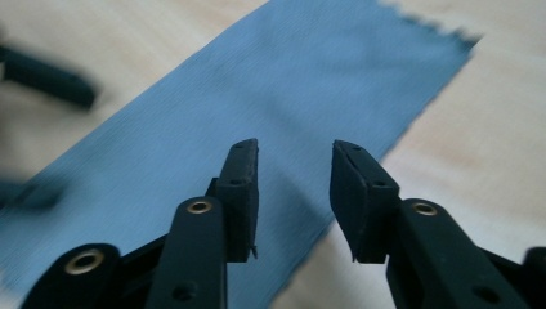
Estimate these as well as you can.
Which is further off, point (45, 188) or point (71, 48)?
Looks like point (71, 48).
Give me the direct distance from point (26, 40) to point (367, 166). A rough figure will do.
My estimate is 237 millimetres.
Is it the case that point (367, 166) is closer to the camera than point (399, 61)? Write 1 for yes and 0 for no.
1
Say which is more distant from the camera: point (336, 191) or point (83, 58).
That would be point (83, 58).
